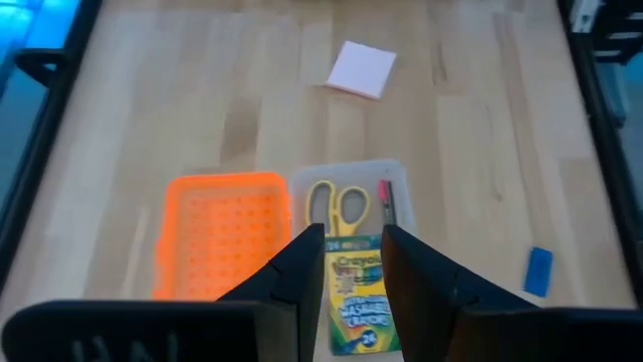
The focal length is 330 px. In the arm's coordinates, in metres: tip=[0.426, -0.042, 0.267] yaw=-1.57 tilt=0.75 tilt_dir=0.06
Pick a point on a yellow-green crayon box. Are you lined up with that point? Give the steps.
Yellow-green crayon box: pixel (359, 295)
Spot straight below the gripper: (349, 295)
Error right in the image ≈ 0.009 m
Error up in the image ≈ 0.000 m
Image right, in the arm's axes = (cos(yaw), sin(yaw)) = (cos(-1.57), sin(-1.57)) = (0.001, -1.000)
Image up, in the arm's axes = (-sin(yaw), cos(yaw)) = (1.000, 0.001)
Move = error right · image right + error up · image up = 0.009 · (0.001, -1.000) + 0.000 · (1.000, 0.001) = (0.000, -0.009) m
New position = tip + move = (0.426, -0.042) + (0.000, -0.009) = (0.426, -0.051) m
Length of the move = √(0.000² + (-0.009)²) = 0.009 m
Lined up (within 0.02 m)? 0.009 < 0.02, so yes
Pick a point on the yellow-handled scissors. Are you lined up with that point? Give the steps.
Yellow-handled scissors: pixel (338, 209)
Spot straight below the gripper: (349, 295)
Error right in the image ≈ -0.010 m
Error up in the image ≈ 0.096 m
Image right, in the arm's axes = (cos(yaw), sin(yaw)) = (cos(-1.57), sin(-1.57)) = (0.001, -1.000)
Image up, in the arm's axes = (-sin(yaw), cos(yaw)) = (1.000, 0.001)
Move = error right · image right + error up · image up = -0.010 · (0.001, -1.000) + 0.096 · (1.000, 0.001) = (0.096, 0.010) m
New position = tip + move = (0.426, -0.042) + (0.096, 0.010) = (0.522, -0.032) m
Length of the move = √(0.096² + 0.010²) = 0.097 m
Lined up (within 0.02 m)? 0.097 ≥ 0.02, so no
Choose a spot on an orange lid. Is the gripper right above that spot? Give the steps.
Orange lid: pixel (218, 231)
Spot straight below the gripper: (349, 295)
Error right in the image ≈ -0.149 m
Error up in the image ≈ 0.073 m
Image right, in the arm's axes = (cos(yaw), sin(yaw)) = (cos(-1.57), sin(-1.57)) = (0.001, -1.000)
Image up, in the arm's axes = (-sin(yaw), cos(yaw)) = (1.000, 0.001)
Move = error right · image right + error up · image up = -0.149 · (0.001, -1.000) + 0.073 · (1.000, 0.001) = (0.073, 0.149) m
New position = tip + move = (0.426, -0.042) + (0.073, 0.149) = (0.499, 0.107) m
Length of the move = √(0.073² + 0.149²) = 0.166 m
Lined up (within 0.02 m)? 0.166 ≥ 0.02, so no
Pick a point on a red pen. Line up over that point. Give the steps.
Red pen: pixel (385, 202)
Spot straight below the gripper: (349, 295)
Error right in the image ≈ 0.045 m
Error up in the image ≈ 0.104 m
Image right, in the arm's axes = (cos(yaw), sin(yaw)) = (cos(-1.57), sin(-1.57)) = (0.001, -1.000)
Image up, in the arm's axes = (-sin(yaw), cos(yaw)) = (1.000, 0.001)
Move = error right · image right + error up · image up = 0.045 · (0.001, -1.000) + 0.104 · (1.000, 0.001) = (0.104, -0.045) m
New position = tip + move = (0.426, -0.042) + (0.104, -0.045) = (0.530, -0.087) m
Length of the move = √(0.104² + (-0.045)²) = 0.113 m
Lined up before the move (within 0.02 m)? 0.113 ≥ 0.02, so no
